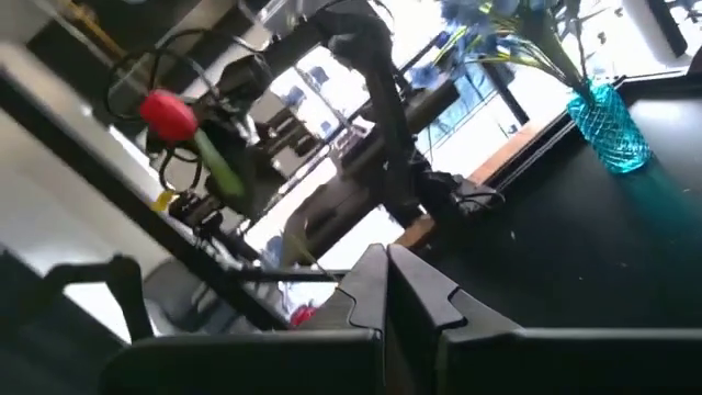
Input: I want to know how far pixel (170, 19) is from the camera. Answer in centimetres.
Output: 298.7 cm
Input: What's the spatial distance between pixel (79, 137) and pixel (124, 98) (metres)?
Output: 3.174 m
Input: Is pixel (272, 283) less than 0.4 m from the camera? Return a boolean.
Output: false
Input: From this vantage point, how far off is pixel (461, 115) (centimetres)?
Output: 322.5 cm
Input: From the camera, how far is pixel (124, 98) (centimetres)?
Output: 311.0 cm
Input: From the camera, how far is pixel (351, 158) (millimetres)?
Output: 1014 mm
